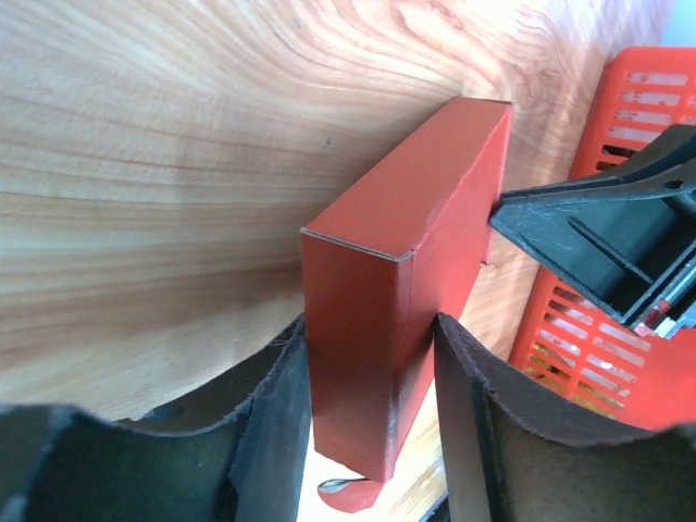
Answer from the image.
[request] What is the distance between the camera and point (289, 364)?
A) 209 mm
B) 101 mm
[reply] B
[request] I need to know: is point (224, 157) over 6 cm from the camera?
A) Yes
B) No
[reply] A
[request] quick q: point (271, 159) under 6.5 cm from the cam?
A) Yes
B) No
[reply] B
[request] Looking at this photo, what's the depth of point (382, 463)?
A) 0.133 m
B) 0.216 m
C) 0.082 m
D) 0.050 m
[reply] A
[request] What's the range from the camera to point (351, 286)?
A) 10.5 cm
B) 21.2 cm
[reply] A
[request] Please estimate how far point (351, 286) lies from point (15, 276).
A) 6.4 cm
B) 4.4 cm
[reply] A
